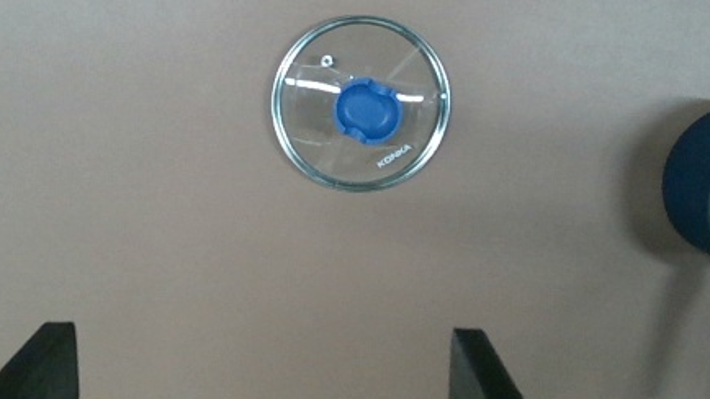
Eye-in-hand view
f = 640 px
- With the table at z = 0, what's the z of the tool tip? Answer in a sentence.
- The tips are 46.4cm up.
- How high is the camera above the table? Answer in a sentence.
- The camera is at 61.7cm.
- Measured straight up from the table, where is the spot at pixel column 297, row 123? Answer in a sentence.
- Its height is 0.0cm.
